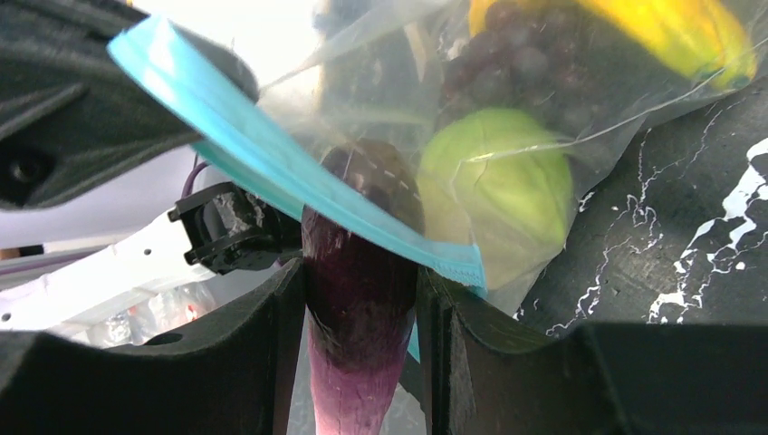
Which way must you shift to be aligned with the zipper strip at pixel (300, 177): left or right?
left
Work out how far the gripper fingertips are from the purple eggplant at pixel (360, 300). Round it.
2 cm
